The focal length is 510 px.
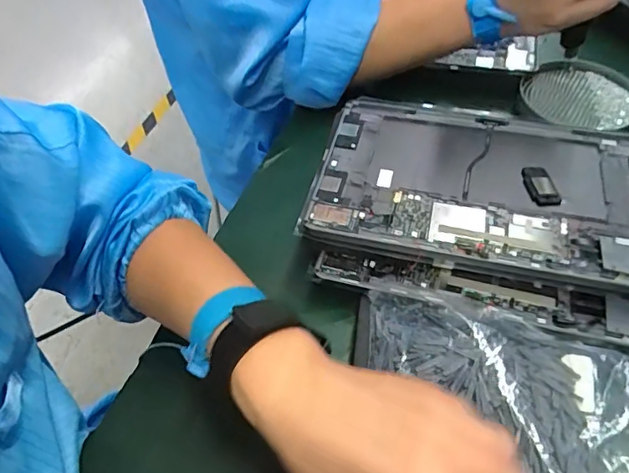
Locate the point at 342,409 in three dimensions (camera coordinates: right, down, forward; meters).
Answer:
(0.013, 0.083, 0.240)

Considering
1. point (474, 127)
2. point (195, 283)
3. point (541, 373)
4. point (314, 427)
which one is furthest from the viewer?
point (474, 127)

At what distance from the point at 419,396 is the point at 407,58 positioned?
38.6 cm

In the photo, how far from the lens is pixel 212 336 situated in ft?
0.888

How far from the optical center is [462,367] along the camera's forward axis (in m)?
0.332

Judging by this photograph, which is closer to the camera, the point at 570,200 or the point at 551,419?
the point at 551,419

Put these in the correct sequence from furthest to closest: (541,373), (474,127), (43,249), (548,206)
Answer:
(474,127) → (548,206) → (541,373) → (43,249)

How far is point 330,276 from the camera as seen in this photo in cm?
38.0

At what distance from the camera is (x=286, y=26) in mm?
482

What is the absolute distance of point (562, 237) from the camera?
1.212ft

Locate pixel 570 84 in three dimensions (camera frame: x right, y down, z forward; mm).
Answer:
(267, -156, 563)

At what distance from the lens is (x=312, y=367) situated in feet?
0.839

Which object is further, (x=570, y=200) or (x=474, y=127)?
(x=474, y=127)

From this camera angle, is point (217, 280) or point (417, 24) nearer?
point (217, 280)

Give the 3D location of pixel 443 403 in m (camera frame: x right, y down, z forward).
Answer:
(0.064, 0.083, 0.250)

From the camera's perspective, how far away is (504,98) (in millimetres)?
550

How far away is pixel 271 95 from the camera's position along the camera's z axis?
0.540 m

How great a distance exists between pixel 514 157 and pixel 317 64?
19.6 centimetres

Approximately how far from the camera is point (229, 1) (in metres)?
0.465

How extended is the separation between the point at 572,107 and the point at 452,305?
0.318 metres

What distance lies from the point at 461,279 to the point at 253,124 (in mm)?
387

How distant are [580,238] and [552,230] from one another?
0.72 inches

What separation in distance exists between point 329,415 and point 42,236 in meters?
0.175
